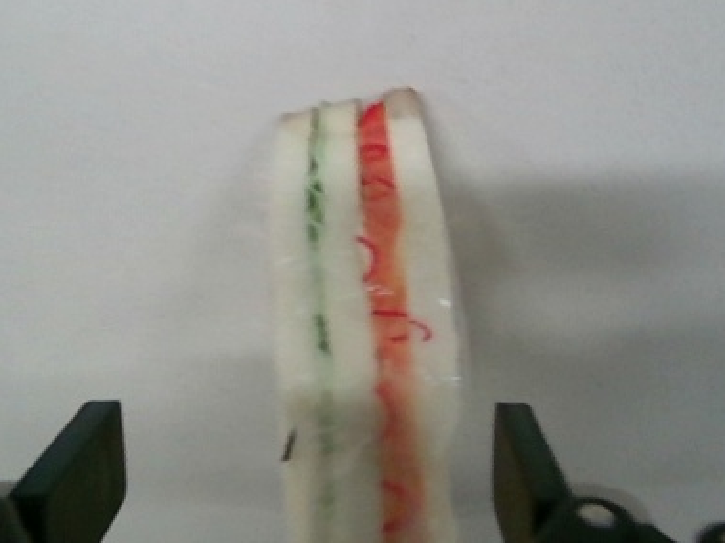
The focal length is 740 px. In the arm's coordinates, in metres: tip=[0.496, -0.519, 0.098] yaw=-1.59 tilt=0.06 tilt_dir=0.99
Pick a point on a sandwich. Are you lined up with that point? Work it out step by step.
Sandwich: pixel (364, 368)
Going straight down, the gripper lands at: (323, 385)
Gap right in the image ≈ 0.010 m
Gap up in the image ≈ 0.004 m
Image right, in the arm's axes = (cos(yaw), sin(yaw)) = (cos(-1.59), sin(-1.59)) = (-0.019, -1.000)
Image up, in the arm's axes = (-sin(yaw), cos(yaw)) = (1.000, -0.019)
Move = gap right × image right + gap up × image up = 0.010 × (-0.019, -1.000) + 0.004 × (1.000, -0.019) = (0.004, -0.010) m
New position = tip + move = (0.496, -0.519) + (0.004, -0.010) = (0.500, -0.529) m
Length of the move = √(0.004² + (-0.010)²) = 0.011 m
Lined up (within 0.02 m)? 0.011 < 0.02, so yes
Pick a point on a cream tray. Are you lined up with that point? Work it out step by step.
Cream tray: pixel (39, 100)
Going straight down, the gripper lands at: (323, 385)
Gap right in the image ≈ -0.102 m
Gap up in the image ≈ 0.071 m
Image right, in the arm's axes = (cos(yaw), sin(yaw)) = (cos(-1.59), sin(-1.59)) = (-0.019, -1.000)
Image up, in the arm's axes = (-sin(yaw), cos(yaw)) = (1.000, -0.019)
Move = gap right × image right + gap up × image up = -0.102 × (-0.019, -1.000) + 0.071 × (1.000, -0.019) = (0.073, 0.101) m
New position = tip + move = (0.496, -0.519) + (0.073, 0.101) = (0.569, -0.418) m
Length of the move = √(0.073² + 0.101²) = 0.125 m
Lined up (within 0.02 m)? 0.125 ≥ 0.02, so no
